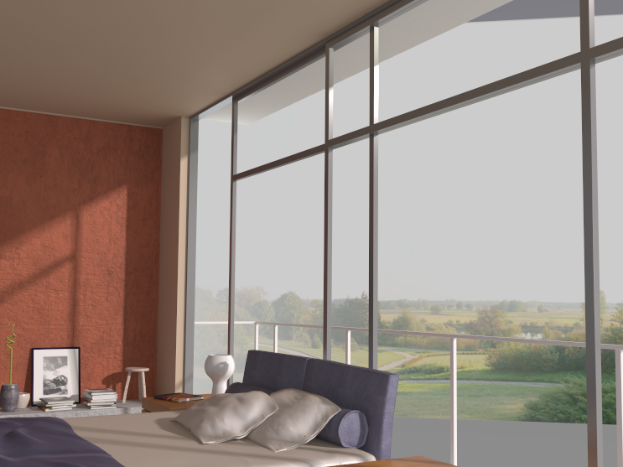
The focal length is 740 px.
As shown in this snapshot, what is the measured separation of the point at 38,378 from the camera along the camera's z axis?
7.16 meters

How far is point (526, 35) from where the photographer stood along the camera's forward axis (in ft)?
78.4

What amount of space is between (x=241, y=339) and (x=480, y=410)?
26.1 ft

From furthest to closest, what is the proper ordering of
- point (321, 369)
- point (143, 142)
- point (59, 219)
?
point (143, 142), point (59, 219), point (321, 369)

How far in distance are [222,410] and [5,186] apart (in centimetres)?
428

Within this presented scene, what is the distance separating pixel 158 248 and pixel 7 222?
153 centimetres

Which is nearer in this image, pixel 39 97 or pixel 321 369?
pixel 321 369

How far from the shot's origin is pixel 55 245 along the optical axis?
24.3 feet

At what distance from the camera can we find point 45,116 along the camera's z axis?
293 inches

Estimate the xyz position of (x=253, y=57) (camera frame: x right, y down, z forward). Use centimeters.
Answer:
(-44, -135, 571)

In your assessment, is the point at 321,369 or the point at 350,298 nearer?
the point at 321,369

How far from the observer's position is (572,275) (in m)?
23.0

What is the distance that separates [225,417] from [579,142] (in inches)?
851

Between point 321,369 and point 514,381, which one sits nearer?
point 321,369

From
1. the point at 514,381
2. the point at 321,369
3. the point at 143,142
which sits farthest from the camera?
the point at 514,381

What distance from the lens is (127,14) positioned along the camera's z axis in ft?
16.0

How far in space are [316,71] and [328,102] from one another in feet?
3.04

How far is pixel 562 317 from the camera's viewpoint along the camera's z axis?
902 inches

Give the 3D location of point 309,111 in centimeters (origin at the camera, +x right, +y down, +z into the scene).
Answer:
(-6, -405, 2484)

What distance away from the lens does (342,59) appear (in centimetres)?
574

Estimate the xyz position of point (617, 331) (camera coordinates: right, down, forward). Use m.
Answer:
(9.31, 2.99, 22.62)

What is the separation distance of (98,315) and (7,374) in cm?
102

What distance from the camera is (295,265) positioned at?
24456 mm
